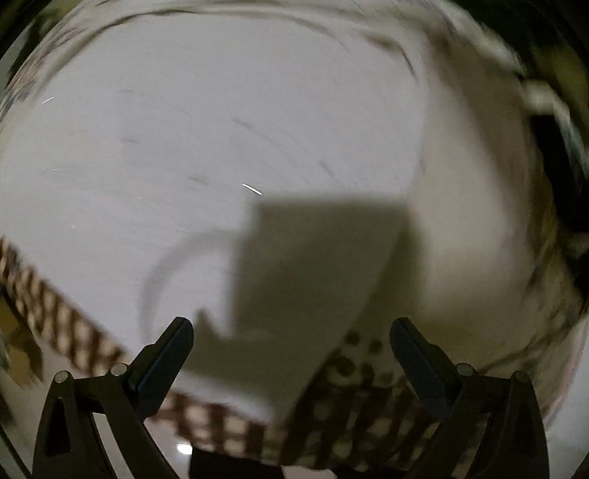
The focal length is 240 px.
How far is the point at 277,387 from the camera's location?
0.138 m

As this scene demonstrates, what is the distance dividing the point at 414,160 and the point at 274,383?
0.641 feet

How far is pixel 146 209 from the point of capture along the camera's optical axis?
0.435ft

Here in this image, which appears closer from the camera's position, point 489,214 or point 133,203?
point 133,203

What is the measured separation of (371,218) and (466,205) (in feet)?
0.308

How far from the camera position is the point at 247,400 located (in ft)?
0.435

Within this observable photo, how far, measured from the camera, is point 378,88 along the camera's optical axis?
16.4 centimetres

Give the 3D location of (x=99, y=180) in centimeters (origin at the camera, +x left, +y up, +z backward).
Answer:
(14.5, 4.6, -13.0)

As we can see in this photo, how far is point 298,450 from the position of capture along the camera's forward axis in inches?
5.32

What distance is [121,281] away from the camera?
12.7cm

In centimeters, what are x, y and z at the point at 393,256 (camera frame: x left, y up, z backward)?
(-7.0, -1.1, -15.8)

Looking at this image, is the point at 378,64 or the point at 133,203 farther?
the point at 378,64

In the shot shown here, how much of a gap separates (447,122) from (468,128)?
0.107 ft

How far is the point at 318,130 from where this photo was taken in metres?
0.153

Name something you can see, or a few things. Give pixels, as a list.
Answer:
- brown checked band (55, 316)

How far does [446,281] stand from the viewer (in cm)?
15.8

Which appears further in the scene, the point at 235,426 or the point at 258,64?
the point at 258,64

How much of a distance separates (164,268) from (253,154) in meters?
0.092
